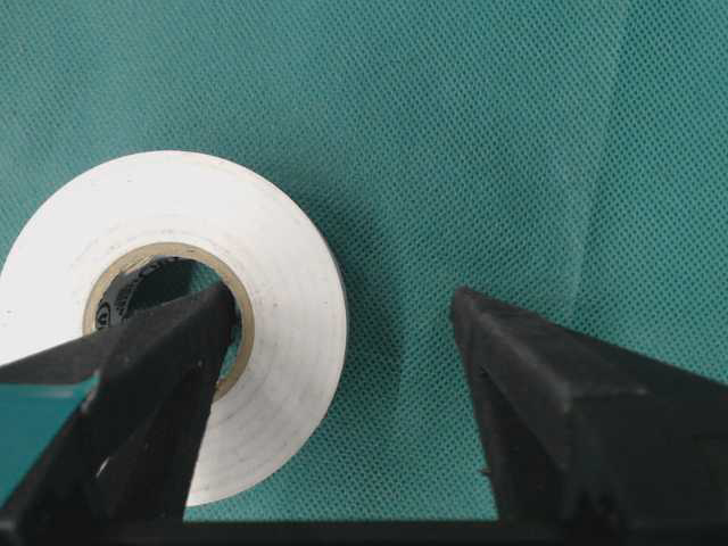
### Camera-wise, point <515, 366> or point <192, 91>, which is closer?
point <515, 366>

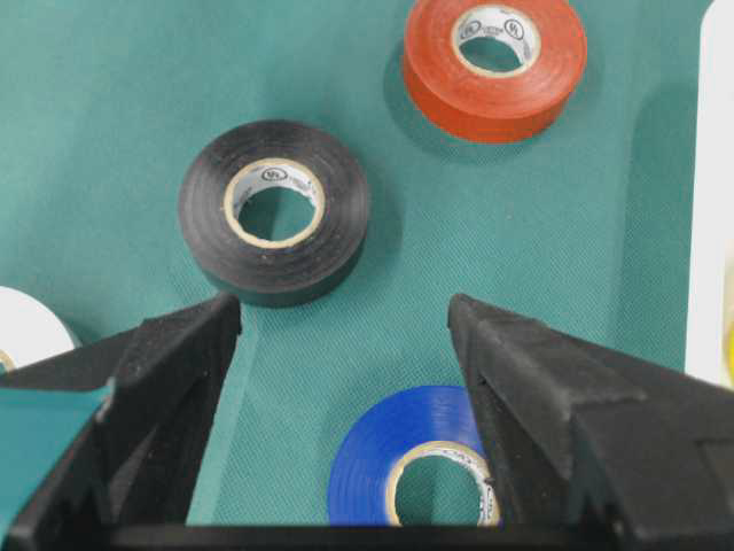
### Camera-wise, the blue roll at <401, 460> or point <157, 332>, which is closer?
point <157, 332>

